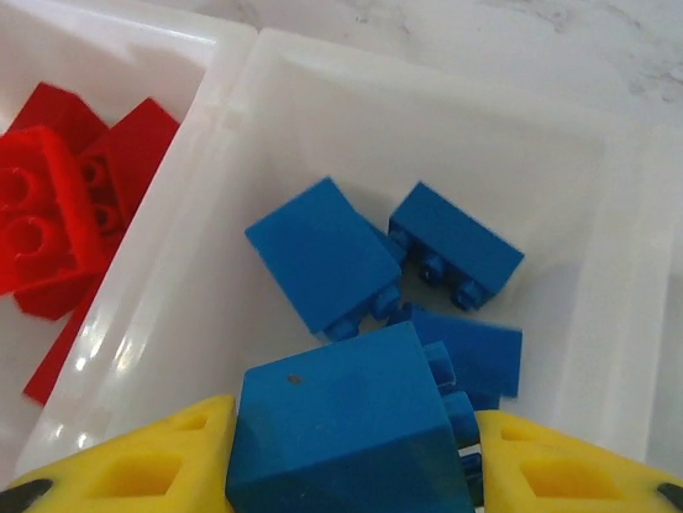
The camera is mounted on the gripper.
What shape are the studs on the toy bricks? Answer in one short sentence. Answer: The studs are cylindrical.
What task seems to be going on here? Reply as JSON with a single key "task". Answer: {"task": "sorting toy bricks into containers by colour"}
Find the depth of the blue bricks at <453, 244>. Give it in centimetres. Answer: Depth: 17.5 centimetres.
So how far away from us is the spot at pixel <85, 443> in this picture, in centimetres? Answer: 12.1 centimetres, roughly.
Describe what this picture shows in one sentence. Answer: A yellow gripper holds a blue toy brick over a white container with more blue bricks in it, next to another white container of red bricks.
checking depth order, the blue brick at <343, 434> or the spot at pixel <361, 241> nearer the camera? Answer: That would be the blue brick at <343, 434>.
